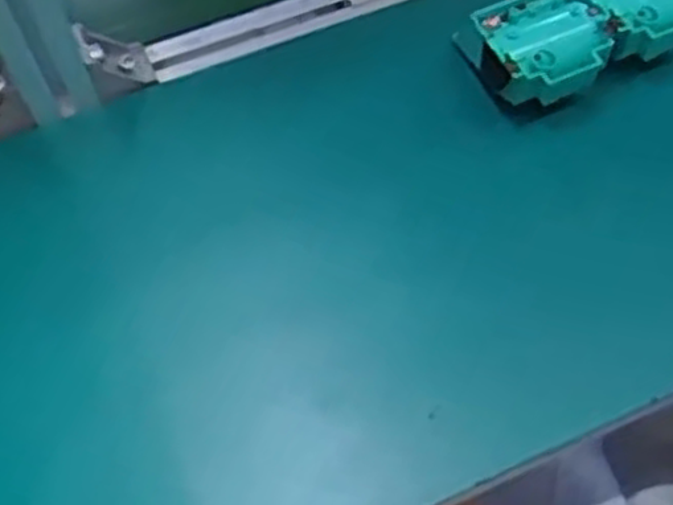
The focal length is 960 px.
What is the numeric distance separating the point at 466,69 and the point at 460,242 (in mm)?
115

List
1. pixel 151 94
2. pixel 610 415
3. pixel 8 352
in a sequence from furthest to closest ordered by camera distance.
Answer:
pixel 151 94
pixel 8 352
pixel 610 415

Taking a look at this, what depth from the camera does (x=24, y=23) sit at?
1.706ft

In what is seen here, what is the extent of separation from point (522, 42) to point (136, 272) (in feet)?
0.843

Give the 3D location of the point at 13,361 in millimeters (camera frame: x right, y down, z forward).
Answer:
(-179, 60, 543)

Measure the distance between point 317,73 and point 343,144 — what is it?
0.188 ft

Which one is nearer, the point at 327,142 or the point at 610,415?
the point at 610,415

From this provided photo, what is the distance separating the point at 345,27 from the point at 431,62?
61mm

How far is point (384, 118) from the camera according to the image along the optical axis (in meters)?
0.590

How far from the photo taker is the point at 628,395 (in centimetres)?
48.8

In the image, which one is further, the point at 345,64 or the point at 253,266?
the point at 345,64

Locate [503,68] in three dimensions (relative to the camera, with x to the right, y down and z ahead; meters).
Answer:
(0.096, -0.106, 0.545)

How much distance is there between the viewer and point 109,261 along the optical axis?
1.767ft

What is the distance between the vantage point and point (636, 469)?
63.7 centimetres

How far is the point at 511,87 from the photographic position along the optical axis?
55.2cm

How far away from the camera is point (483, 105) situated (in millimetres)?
582

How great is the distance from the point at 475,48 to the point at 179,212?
0.653 ft

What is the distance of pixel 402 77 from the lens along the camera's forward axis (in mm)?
605

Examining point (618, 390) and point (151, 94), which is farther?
point (151, 94)

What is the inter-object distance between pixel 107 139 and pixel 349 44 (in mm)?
165

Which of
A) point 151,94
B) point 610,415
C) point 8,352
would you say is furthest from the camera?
point 151,94

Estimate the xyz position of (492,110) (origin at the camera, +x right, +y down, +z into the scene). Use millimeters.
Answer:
(95, -87, 578)

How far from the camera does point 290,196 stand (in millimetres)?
564
